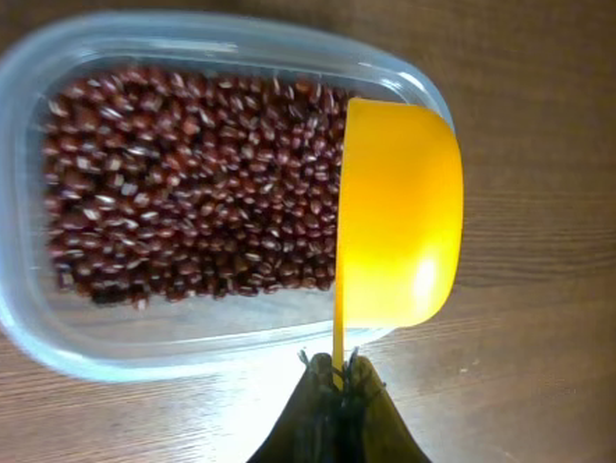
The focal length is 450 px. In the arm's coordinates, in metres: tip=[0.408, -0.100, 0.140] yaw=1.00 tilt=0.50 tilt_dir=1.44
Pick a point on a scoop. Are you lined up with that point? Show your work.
Scoop: pixel (400, 209)
Going straight down, the gripper lands at: (228, 239)
Offset right in the picture ≈ 0.017 m
Offset up in the picture ≈ 0.033 m
Picture right, in the arm's axes = (cos(yaw), sin(yaw)) = (cos(1.00), sin(1.00)) = (0.540, 0.841)
Picture up, in the arm's axes = (-sin(yaw), cos(yaw)) = (-0.841, 0.540)
Move = offset right × picture right + offset up × picture up = 0.017 × (0.540, 0.841) + 0.033 × (-0.841, 0.540) = (-0.019, 0.032) m
Target = tip + move = (0.408, -0.100) + (-0.019, 0.032) = (0.389, -0.068) m
Length of the move = √((-0.019)² + 0.032²) = 0.037 m
Lined up (within 0.02 m)? 0.037 ≥ 0.02, so no
